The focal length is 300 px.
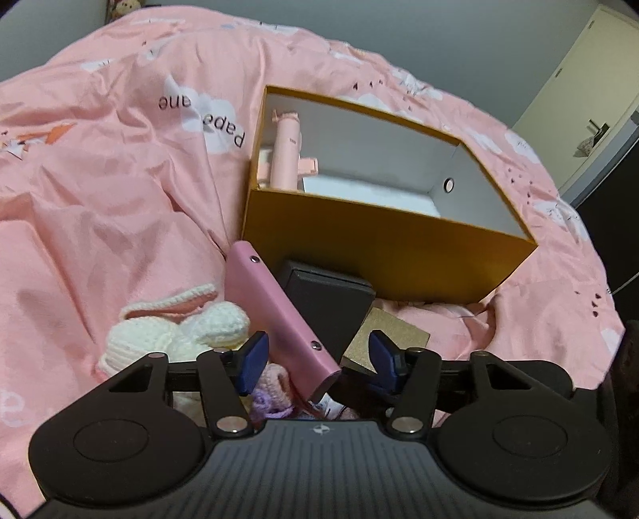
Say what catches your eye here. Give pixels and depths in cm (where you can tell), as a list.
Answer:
- pink selfie stick (286, 154): 29.4 cm
- dark grey box (328, 304): 22.2 cm
- door (591, 104)
- open orange box (383, 248): 23.7 cm
- cork square (396, 327): 24.2 cm
- pink case (276, 315): 15.0 cm

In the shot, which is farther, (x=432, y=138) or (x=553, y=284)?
(x=432, y=138)

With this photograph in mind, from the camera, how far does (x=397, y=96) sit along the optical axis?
544mm

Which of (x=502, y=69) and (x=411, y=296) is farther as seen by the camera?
(x=502, y=69)

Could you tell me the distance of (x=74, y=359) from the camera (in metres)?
0.121

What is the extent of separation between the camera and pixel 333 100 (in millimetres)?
328

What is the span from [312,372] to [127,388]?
8.5 cm

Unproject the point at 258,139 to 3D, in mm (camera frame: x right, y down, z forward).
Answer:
(-52, -107, 231)

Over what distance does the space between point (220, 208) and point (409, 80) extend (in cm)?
92.7

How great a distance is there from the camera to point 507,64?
157.3 centimetres

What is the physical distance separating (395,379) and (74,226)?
20.8cm

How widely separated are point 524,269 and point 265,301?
1.330ft

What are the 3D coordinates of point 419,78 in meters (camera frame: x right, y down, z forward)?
(0.732, -1.389, 1.798)

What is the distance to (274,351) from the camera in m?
0.152

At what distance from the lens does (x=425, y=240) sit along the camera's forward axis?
0.772ft

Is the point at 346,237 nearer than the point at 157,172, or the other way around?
the point at 346,237

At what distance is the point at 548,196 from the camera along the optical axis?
609 mm

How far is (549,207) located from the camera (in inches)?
22.78
